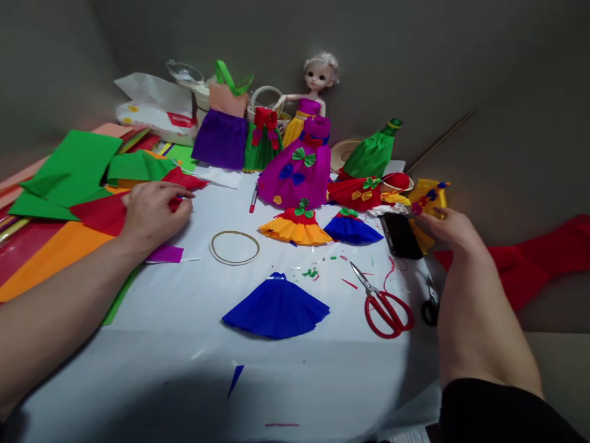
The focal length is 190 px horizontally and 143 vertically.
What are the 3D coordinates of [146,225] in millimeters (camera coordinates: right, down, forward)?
(-202, 8, 272)

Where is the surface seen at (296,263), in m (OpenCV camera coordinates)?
(0.004, 0.105, 0.357)

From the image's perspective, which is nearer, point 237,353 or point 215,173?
point 237,353

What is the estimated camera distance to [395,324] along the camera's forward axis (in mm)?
321

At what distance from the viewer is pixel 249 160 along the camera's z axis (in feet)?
1.540

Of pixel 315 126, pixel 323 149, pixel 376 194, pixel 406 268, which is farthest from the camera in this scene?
pixel 376 194

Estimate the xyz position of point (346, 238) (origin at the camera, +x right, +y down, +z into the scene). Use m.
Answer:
(0.111, 0.049, 0.402)

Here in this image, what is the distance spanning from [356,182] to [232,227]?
30.1cm

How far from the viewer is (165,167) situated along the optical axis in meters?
0.407

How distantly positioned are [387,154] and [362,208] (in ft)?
0.563

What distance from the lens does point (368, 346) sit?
0.290 m

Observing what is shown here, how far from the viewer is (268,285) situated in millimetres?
300

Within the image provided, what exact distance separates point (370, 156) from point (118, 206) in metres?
0.491

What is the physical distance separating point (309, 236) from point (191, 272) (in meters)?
0.215

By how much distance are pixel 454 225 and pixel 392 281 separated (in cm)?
18.5

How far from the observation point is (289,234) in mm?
375

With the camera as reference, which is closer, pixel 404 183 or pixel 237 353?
pixel 237 353

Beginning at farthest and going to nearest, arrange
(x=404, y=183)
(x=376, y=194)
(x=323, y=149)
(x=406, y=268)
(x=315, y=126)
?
(x=404, y=183)
(x=376, y=194)
(x=406, y=268)
(x=323, y=149)
(x=315, y=126)

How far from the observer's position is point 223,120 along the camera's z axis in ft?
1.350

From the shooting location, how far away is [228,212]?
1.318 ft

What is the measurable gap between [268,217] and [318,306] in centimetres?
24.1

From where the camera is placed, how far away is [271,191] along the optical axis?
422mm

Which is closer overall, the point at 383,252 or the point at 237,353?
the point at 237,353
